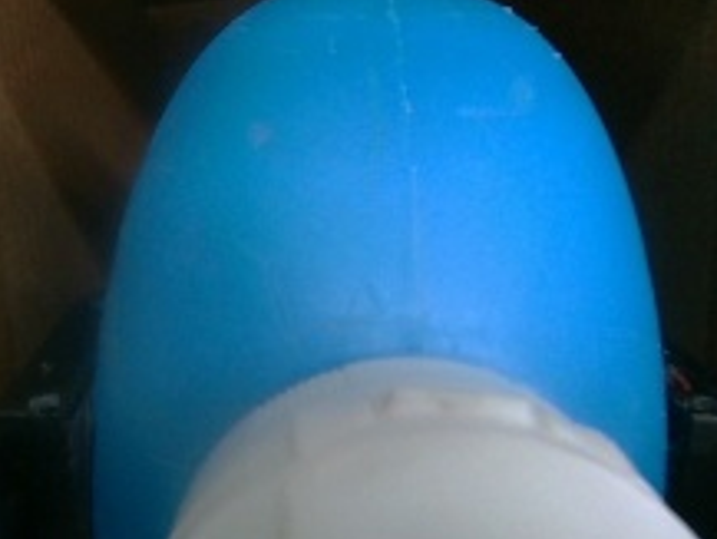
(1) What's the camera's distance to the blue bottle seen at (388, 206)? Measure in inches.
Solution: Maybe 2.9 inches.
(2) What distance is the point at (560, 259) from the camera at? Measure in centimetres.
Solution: 7.7 centimetres from the camera.
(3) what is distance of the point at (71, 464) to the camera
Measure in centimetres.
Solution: Close to 7.3 centimetres.
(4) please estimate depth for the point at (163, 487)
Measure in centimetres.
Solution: The point at (163, 487) sits about 7.1 centimetres away.
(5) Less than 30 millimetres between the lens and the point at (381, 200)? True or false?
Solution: False
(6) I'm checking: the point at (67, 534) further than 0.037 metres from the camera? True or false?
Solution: True
